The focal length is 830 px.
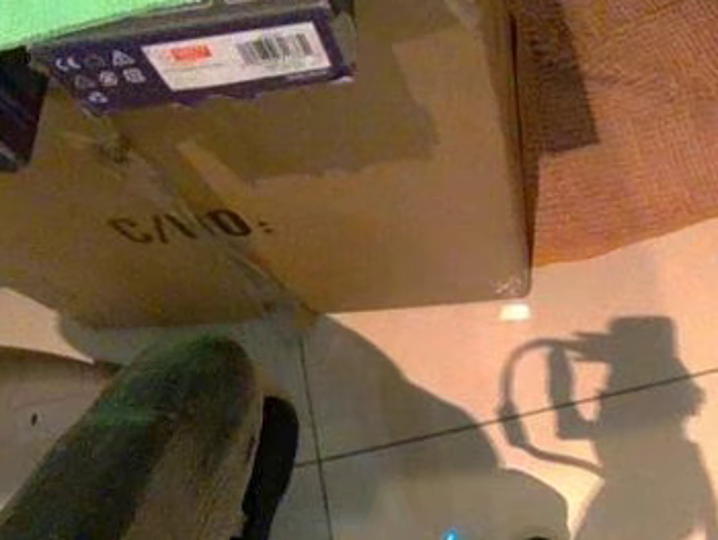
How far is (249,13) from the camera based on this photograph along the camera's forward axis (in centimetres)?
35.1

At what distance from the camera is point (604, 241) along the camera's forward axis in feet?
2.677

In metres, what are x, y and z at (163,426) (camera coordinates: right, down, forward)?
(-0.018, 0.015, 0.079)

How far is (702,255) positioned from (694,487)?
0.744ft

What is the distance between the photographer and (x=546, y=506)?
757 millimetres

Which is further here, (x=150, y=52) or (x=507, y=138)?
(x=507, y=138)

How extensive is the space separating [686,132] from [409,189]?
380 mm

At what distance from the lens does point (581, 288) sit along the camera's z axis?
0.812 meters

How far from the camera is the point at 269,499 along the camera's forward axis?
81.1 cm

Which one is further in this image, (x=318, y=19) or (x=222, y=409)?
(x=318, y=19)

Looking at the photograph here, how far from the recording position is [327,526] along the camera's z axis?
32.09 inches

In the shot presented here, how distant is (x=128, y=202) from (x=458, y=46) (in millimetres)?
291

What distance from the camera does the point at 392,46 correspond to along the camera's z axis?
45.0 centimetres

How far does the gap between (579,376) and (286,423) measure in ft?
0.978

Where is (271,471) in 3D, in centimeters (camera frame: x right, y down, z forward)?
(-8.5, 19.7, 81.0)

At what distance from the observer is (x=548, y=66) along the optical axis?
0.876 metres

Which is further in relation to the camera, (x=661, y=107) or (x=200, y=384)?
(x=661, y=107)

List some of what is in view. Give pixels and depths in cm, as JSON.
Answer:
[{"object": "brown mat", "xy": [667, 101], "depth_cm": 83.4}, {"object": "cardboard carton", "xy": [314, 161], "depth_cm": 56.4}]
